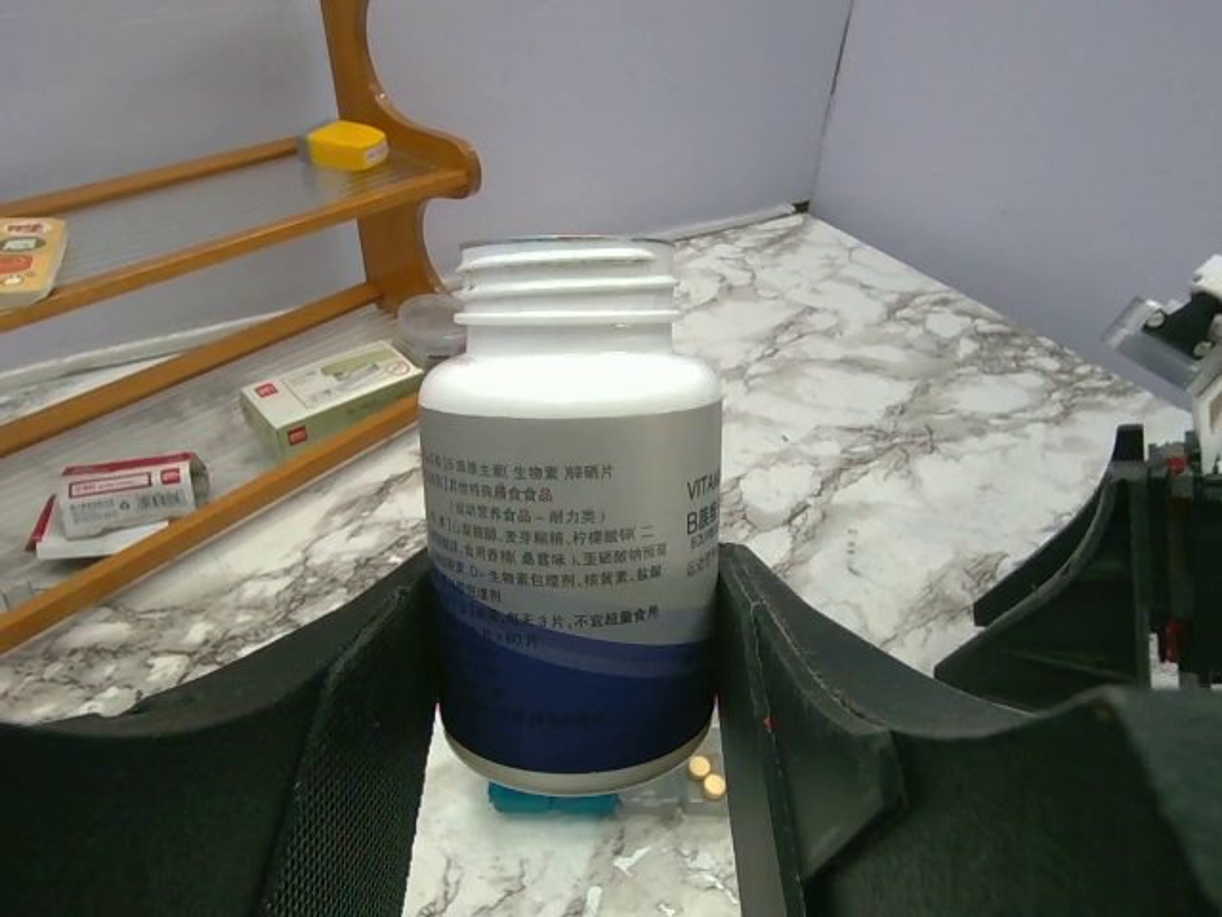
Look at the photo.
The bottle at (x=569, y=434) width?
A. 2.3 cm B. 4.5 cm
B

